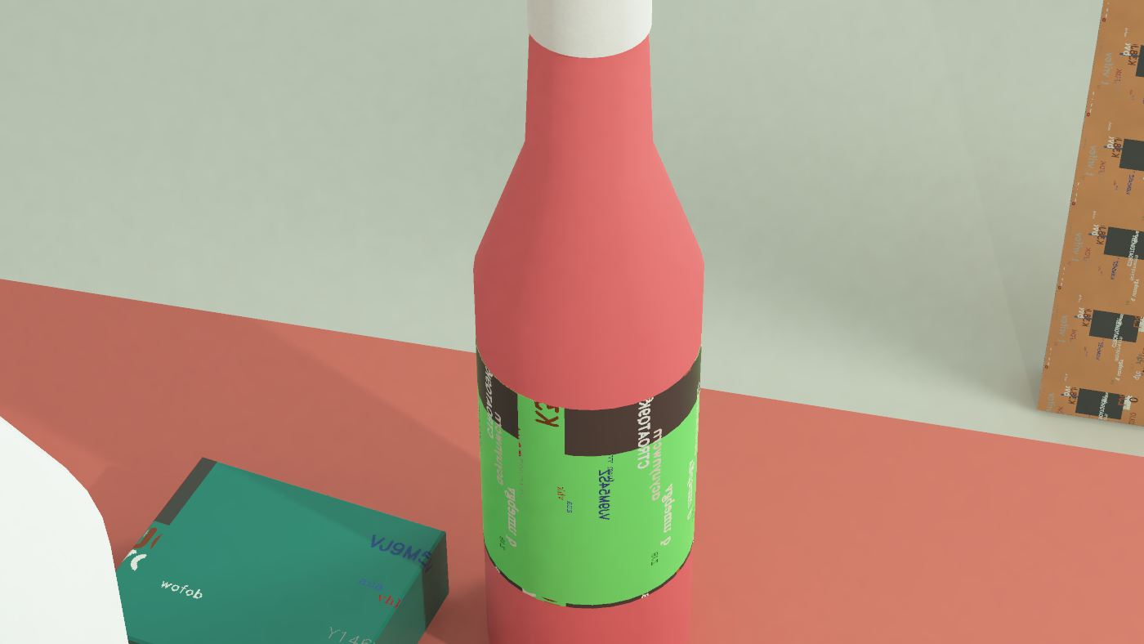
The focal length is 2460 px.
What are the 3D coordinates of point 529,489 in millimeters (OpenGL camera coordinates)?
(-11, -45, -655)

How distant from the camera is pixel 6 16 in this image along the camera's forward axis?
8.246ft

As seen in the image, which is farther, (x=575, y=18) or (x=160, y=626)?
(x=160, y=626)

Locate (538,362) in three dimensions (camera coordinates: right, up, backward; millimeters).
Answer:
(-9, -10, -623)

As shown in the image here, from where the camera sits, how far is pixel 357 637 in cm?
68.7

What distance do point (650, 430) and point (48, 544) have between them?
253 millimetres

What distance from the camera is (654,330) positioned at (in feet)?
2.028

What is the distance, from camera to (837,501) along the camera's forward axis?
2.512ft

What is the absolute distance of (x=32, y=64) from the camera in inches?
96.44

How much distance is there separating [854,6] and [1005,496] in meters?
1.802

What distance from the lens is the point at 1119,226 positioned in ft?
6.292

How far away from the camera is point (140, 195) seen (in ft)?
7.509

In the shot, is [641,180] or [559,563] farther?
[559,563]

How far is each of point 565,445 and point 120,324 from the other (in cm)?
24.6

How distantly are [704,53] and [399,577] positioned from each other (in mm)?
1797

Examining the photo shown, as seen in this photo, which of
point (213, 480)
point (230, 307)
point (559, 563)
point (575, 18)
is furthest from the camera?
point (230, 307)

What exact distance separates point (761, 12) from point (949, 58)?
0.655 feet

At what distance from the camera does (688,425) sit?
0.654 meters

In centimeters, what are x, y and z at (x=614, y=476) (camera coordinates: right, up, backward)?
(1.1, -4.1, -64.6)

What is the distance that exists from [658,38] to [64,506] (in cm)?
208.9

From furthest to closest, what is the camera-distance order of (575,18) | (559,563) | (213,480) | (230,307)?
1. (230,307)
2. (213,480)
3. (559,563)
4. (575,18)

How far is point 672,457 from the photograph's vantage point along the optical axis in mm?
654
